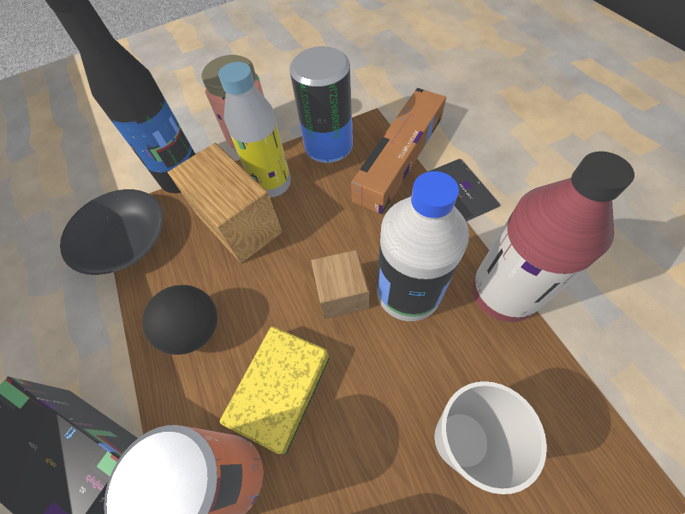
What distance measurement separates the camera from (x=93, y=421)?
0.313 m

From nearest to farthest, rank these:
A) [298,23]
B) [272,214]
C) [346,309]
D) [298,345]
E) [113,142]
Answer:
[298,345], [346,309], [272,214], [113,142], [298,23]

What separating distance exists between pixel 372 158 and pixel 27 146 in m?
0.505

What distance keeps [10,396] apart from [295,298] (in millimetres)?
246

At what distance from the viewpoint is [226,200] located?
368mm

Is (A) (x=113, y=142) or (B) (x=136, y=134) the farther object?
(A) (x=113, y=142)

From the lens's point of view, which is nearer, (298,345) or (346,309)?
(298,345)

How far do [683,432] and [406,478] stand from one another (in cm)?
24.5

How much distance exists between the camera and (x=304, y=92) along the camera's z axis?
1.300 ft

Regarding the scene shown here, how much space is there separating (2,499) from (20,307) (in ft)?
0.744

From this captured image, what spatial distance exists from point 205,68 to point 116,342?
0.327 m

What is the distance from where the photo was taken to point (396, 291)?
0.326 m

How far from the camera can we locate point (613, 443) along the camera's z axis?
0.317 meters

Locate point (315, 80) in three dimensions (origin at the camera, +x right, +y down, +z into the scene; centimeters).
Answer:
(-2.8, -18.4, 38.2)

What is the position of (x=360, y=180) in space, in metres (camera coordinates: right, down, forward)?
(0.021, -0.088, 0.422)

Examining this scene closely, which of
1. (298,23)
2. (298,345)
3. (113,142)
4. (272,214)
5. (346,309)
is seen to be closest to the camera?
(298,345)

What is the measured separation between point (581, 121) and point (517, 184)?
0.502 ft

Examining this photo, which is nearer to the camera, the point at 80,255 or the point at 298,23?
the point at 80,255

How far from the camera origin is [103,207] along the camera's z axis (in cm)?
45.2

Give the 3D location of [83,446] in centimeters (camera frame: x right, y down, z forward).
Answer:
(-19.0, 13.9, 27.0)

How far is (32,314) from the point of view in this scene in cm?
40.5

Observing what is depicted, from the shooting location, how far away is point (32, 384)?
12.38 inches

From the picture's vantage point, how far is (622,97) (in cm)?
52.0
